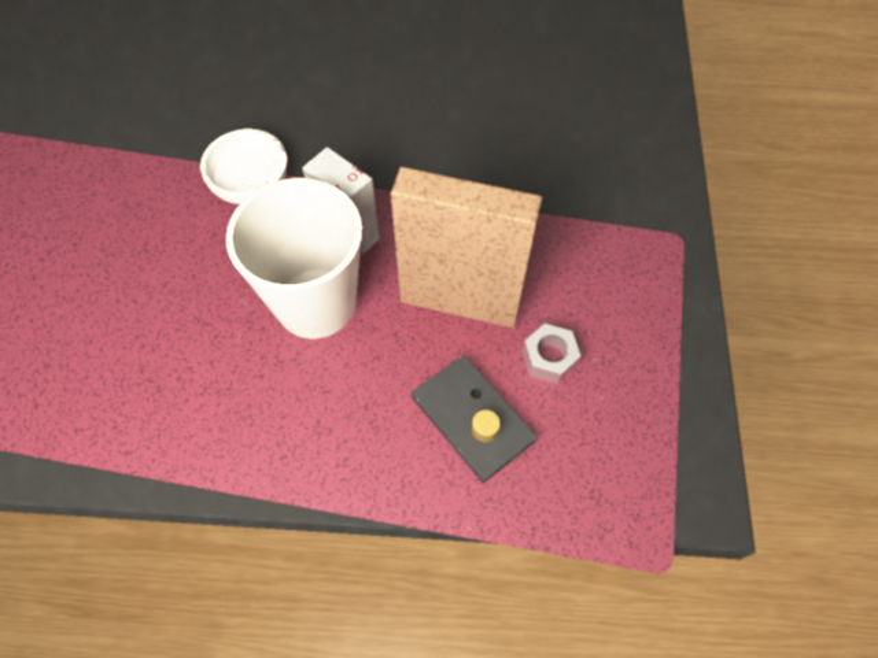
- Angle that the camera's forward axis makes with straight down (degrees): 27°
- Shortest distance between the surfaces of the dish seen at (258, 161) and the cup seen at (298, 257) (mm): 62 mm
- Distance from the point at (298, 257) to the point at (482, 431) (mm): 176 mm
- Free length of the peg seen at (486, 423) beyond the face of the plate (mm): 12 mm
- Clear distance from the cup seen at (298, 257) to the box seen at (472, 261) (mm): 20 mm
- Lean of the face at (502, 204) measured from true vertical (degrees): 90°
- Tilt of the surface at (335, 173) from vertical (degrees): 90°
